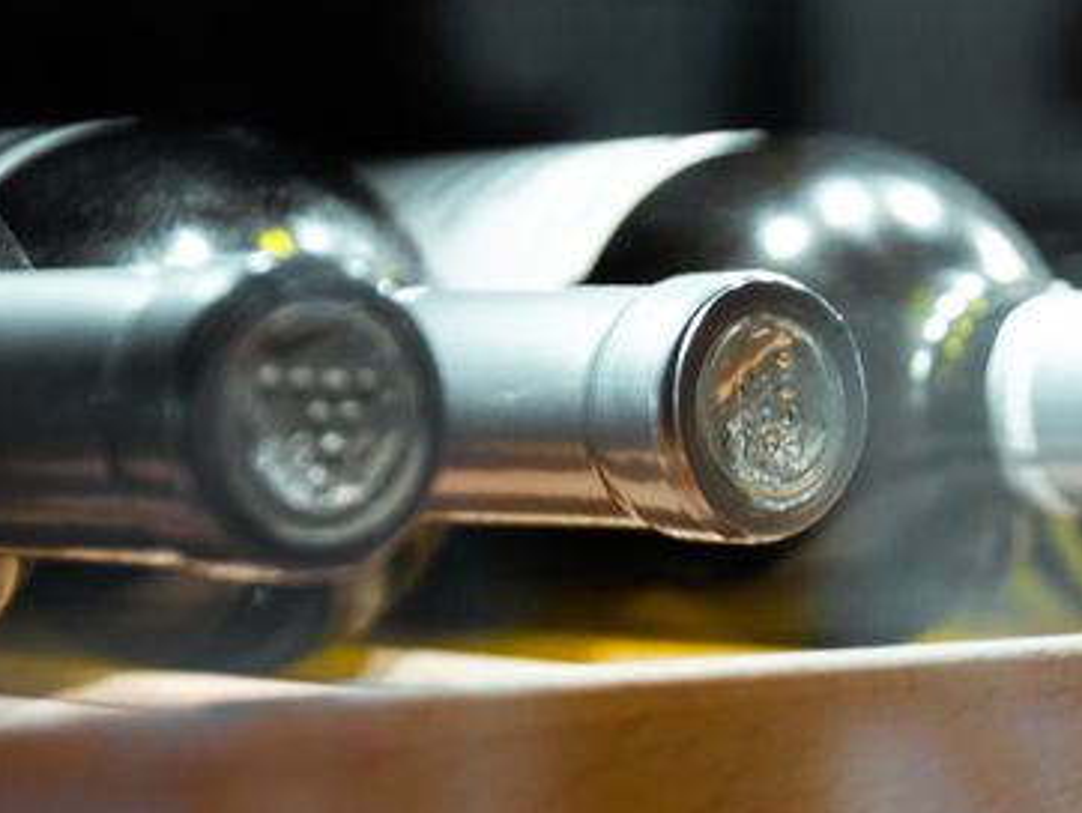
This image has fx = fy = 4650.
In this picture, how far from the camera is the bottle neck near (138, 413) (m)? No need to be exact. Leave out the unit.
0.44

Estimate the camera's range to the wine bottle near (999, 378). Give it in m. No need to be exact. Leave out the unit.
0.56

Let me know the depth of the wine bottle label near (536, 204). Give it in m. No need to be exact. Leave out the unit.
0.57

